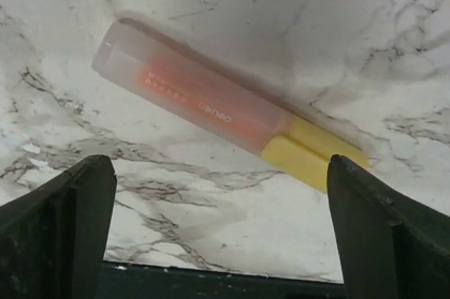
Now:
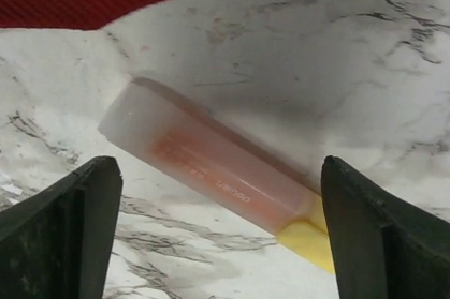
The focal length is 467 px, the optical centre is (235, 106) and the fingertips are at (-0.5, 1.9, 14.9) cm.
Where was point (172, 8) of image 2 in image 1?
out of view
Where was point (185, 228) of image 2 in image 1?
[186, 171]
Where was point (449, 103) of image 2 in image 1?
[392, 5]
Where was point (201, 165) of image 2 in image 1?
[182, 89]
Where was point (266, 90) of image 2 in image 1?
[231, 15]
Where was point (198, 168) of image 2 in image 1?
[182, 94]
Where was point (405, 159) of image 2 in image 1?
[367, 68]
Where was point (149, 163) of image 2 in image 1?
[139, 94]
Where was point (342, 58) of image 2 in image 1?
out of view
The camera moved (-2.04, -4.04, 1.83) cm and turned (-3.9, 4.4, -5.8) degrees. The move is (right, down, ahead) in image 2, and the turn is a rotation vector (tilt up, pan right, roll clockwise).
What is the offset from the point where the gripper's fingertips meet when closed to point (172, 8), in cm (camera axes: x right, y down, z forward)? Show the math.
In image 1: out of view, so can't triangulate
Depth ≈ 13.4 cm
Right of the camera = (x − centre x) × depth / focal length = (172 − 235) × 13.4 / 467 = -1.8 cm
Down from the camera = (y − centre y) × depth / focal length = (8 − 106) × 13.4 / 467 = -2.8 cm
From the fingertips = (right, down, depth) − fingertips = (-1.8, -2.8, 13.4) − (-0.5, 1.9, 14.9) = (-1.3, -4.7, -1.5) cm
Would closing now pinch that exact spot? no
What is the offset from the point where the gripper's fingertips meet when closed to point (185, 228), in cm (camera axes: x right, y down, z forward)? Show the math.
In image 1: (186, 171)
Lens distortion: small
Without the rotation = (186, 171) rotated by (3.9, -4.4, 5.8) degrees = (145, 132)
Disparity in y = 132 − 228 = -96 px
Pixels from centre = 132 − 106 = 26 px
Depth = (focal length × move down − pixels from centre × move ahead) / disparity = (467 × (-4.04) − 26 × 1.83) / (-96) = (-1886.68 − 47.58) / (-96) = -1934.26 / (-96) = 20.1 cm
Right of the camera = (x − centre x) × depth / focal length = (185 − 235) × 20.1 / 467 = -2.2 cm
Down from the camera = (y − centre y) × depth / focal length = (228 − 106) × 20.1 / 467 = 5.3 cm
From the fingertips = (right, down, depth) − fingertips = (-2.2, 5.3, 20.1) − (-0.5, 1.9, 14.9) = (-1.7, 3.4, 5.2) cm
Would closing now pinch that exact spot? no
